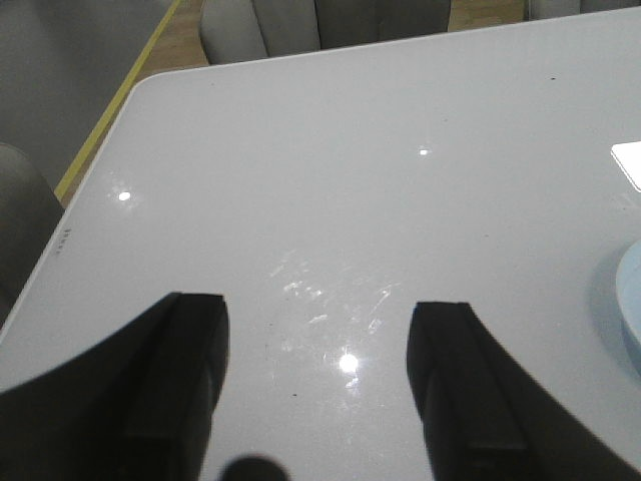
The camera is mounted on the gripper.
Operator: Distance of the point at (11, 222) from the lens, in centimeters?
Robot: The depth is 69.0 cm.
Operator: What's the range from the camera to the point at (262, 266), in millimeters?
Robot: Roughly 486 mm from the viewpoint.
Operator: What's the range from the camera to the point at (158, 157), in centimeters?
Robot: It's 65.5 cm away.
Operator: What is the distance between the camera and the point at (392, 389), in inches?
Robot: It's 14.7 in away.
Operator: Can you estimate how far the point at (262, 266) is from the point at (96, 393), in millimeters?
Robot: roughly 415 mm
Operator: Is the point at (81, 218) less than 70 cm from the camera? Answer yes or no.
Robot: yes
